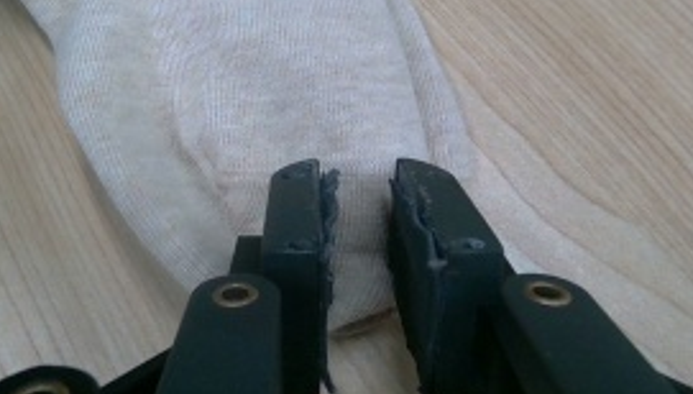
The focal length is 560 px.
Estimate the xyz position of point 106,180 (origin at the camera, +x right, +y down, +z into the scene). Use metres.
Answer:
(-0.044, -0.003, 0.100)

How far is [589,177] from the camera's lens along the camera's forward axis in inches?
4.76

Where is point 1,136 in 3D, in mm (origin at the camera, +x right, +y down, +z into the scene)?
(-86, -15, 132)

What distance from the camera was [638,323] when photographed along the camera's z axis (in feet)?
0.356

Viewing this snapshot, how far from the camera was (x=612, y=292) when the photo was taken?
0.364 feet

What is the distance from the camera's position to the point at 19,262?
118 millimetres

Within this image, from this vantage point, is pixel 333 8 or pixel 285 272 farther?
pixel 333 8

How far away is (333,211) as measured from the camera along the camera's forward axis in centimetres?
9.2

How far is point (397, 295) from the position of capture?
90mm

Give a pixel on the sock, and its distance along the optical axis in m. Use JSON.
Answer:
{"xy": [221, 39], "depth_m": 0.120}

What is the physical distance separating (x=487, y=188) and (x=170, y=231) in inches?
2.61

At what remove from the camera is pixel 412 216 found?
0.082 metres

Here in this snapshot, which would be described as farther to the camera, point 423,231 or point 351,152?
point 351,152

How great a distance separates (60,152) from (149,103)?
35mm

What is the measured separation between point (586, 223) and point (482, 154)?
0.025 metres

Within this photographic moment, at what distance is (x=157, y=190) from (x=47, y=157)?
0.160ft

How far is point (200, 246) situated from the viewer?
0.096 m

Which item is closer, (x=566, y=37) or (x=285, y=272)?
(x=285, y=272)
